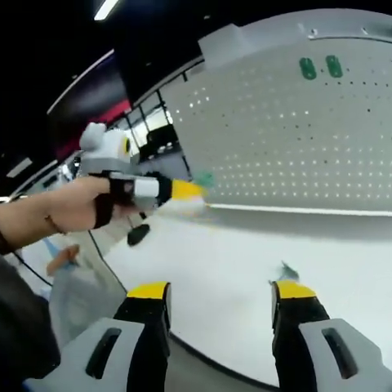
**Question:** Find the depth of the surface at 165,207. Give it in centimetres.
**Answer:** 69.7 cm

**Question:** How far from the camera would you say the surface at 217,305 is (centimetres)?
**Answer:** 24.3 cm

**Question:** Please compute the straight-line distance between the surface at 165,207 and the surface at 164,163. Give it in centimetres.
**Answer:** 200.1 cm

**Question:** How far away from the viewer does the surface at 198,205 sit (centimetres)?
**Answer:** 59.9 cm

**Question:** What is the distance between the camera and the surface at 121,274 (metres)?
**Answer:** 0.409 m

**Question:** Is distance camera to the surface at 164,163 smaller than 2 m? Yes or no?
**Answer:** no

